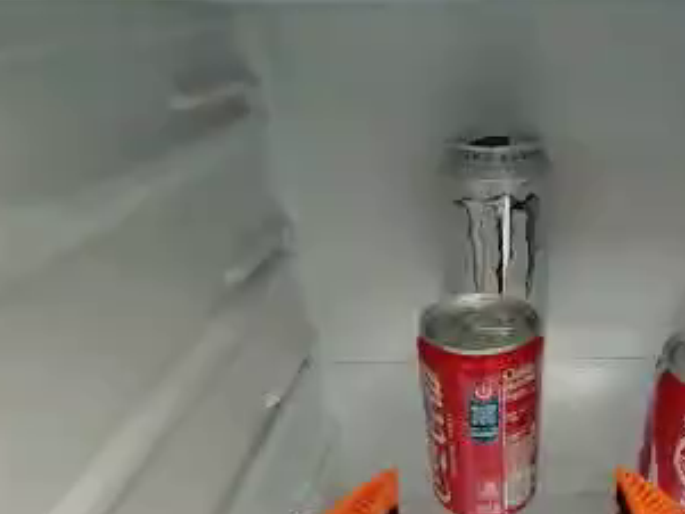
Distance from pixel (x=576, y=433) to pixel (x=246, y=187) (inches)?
11.1 in.
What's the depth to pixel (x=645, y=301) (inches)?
14.4 in.
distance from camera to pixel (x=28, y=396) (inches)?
7.8 in.
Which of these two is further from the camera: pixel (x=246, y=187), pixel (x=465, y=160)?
Pixel (x=246, y=187).
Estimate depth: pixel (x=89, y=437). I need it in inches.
8.5 in.
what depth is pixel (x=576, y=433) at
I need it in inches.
14.9 in.
